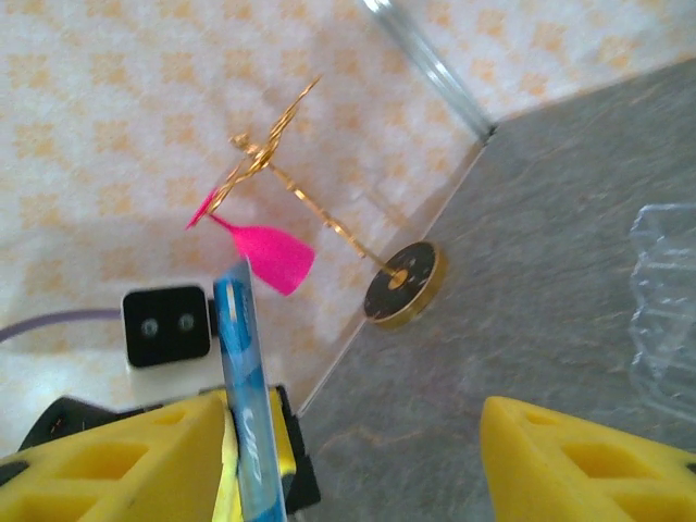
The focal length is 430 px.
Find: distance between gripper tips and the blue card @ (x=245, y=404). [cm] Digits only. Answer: 5.4
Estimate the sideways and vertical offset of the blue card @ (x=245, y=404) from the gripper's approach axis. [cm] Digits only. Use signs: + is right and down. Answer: [-3.4, 2.7]
